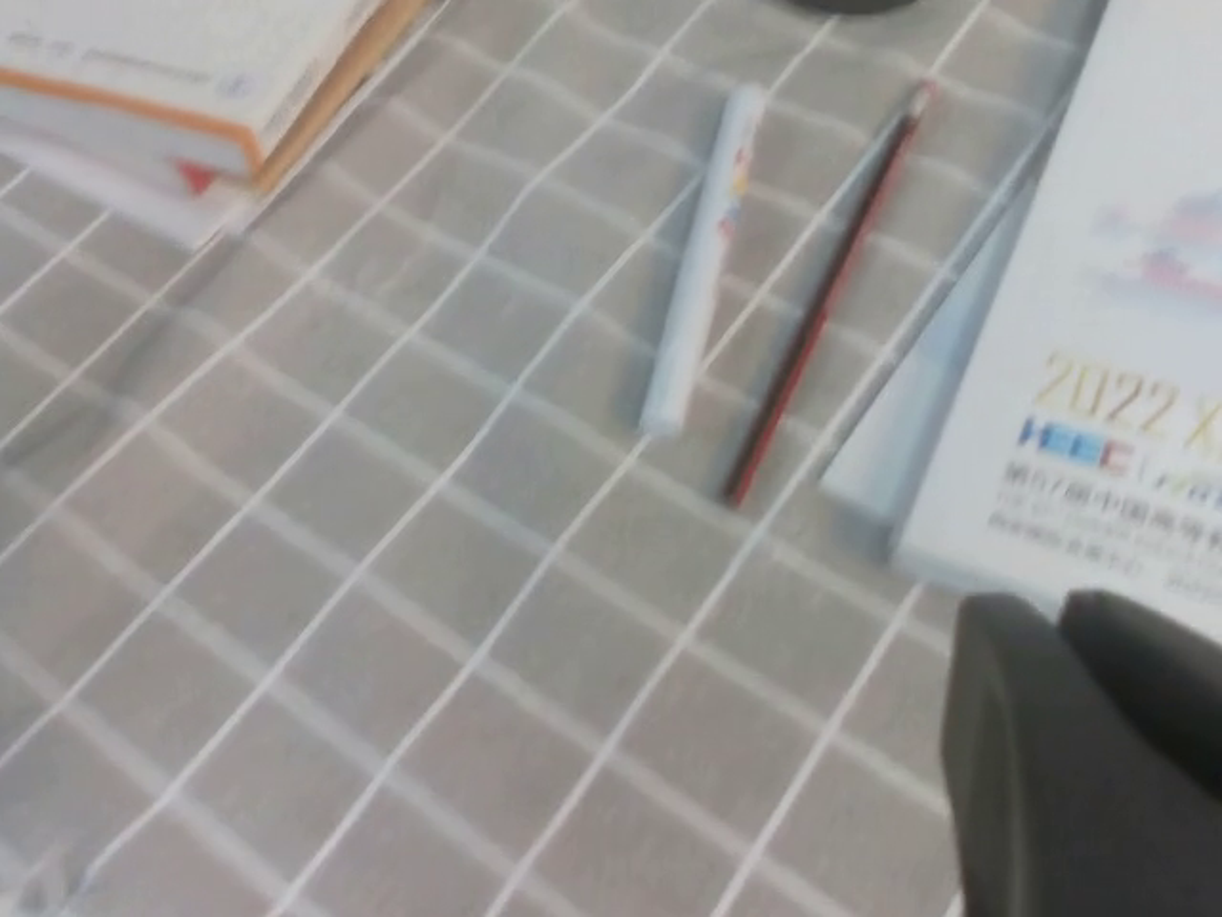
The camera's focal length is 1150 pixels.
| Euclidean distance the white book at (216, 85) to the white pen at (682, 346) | 196 millimeters |
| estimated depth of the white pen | 378 millimeters |
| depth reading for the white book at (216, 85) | 418 millimeters |
